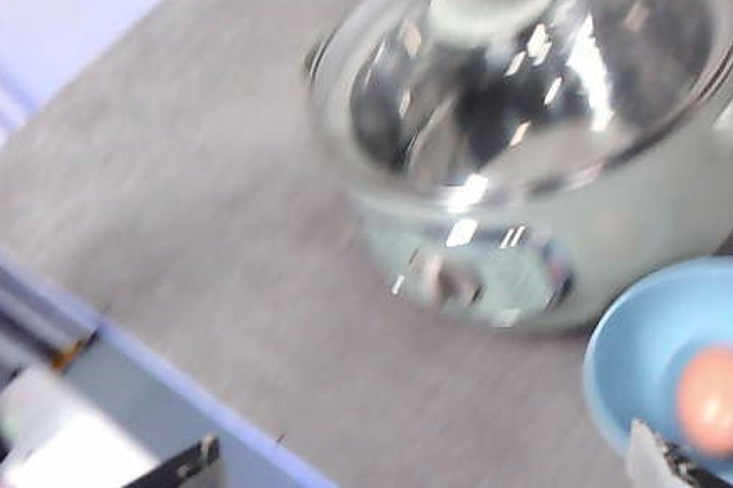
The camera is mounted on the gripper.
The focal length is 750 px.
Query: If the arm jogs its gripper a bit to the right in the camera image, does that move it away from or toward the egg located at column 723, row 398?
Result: toward
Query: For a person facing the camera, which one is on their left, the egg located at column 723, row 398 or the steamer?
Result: the egg
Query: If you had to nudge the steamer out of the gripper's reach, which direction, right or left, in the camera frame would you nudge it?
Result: right
